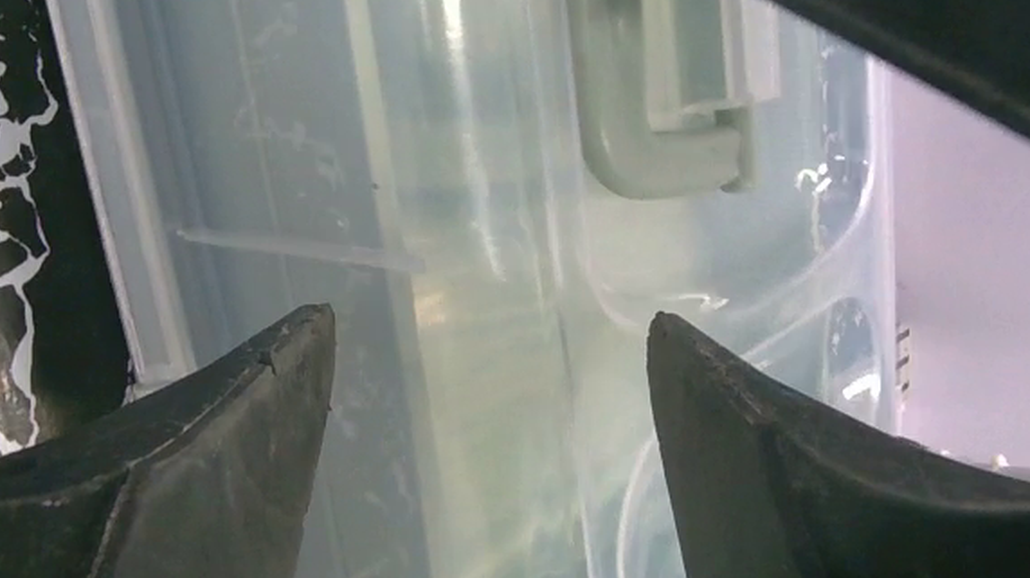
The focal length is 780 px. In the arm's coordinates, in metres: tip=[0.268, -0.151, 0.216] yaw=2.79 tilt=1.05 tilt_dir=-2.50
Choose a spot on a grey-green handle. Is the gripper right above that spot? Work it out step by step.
Grey-green handle: at (650, 144)
Spot straight below the gripper: (487, 325)
Gap right in the picture: about 0.037 m
Gap up in the picture: about 0.036 m
Picture right, in the arm's axes = (cos(yaw), sin(yaw)) = (cos(2.79), sin(2.79)) = (-0.939, 0.344)
Picture up, in the arm's axes = (-sin(yaw), cos(yaw)) = (-0.344, -0.939)
Move = gap right * picture right + gap up * picture up = 0.037 * (-0.939, 0.344) + 0.036 * (-0.344, -0.939) = (-0.047, -0.021) m
Goal = tip + move = (0.268, -0.151) + (-0.047, -0.021) = (0.221, -0.172) m
Length of the move = sqrt((-0.047)^2 + (-0.021)^2) = 0.051 m
Lined up (within 0.02 m)? 0.051 >= 0.02, so no
